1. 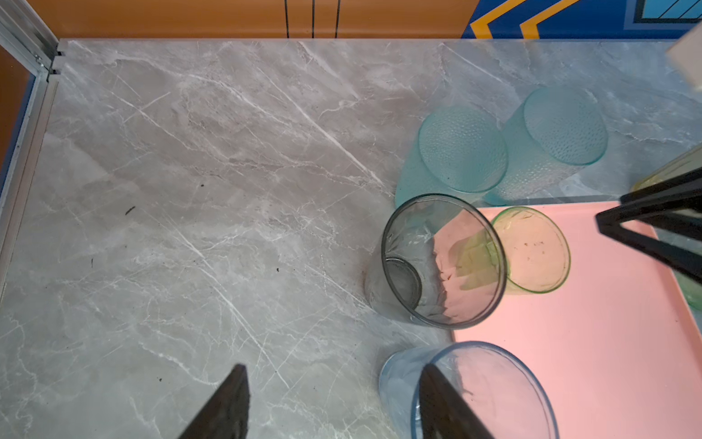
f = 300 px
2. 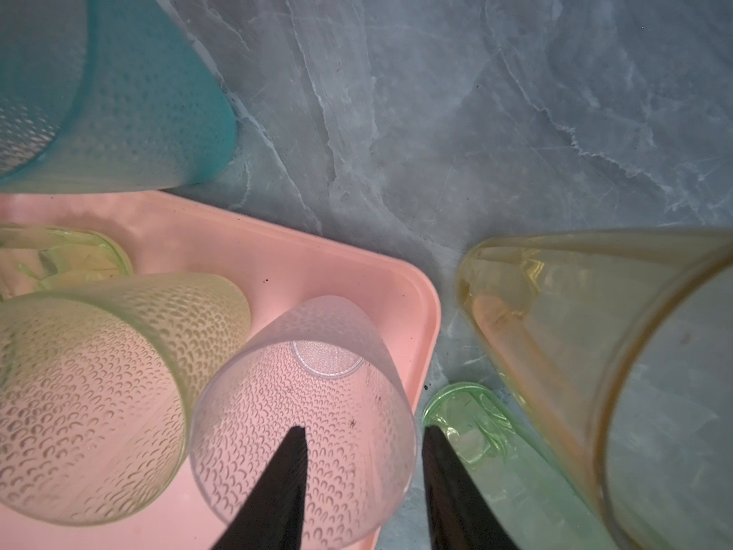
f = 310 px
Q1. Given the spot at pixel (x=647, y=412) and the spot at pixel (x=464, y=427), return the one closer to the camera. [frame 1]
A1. spot at pixel (x=464, y=427)

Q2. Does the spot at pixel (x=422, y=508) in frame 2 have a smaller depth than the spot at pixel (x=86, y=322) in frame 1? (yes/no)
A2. Yes

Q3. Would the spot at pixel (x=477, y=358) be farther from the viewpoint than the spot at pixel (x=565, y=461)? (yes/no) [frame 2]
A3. Yes

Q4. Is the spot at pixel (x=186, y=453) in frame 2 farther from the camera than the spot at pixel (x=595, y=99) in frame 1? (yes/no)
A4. No

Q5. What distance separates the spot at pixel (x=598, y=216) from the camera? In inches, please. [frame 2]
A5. 7.7

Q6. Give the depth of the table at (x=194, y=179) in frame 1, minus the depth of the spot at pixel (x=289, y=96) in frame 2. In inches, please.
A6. 6.2

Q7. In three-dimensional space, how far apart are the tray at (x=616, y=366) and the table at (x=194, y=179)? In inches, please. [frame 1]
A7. 19.2

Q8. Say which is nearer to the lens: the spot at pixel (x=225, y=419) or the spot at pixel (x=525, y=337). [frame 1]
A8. spot at pixel (x=225, y=419)

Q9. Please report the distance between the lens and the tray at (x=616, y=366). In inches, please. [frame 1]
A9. 13.1

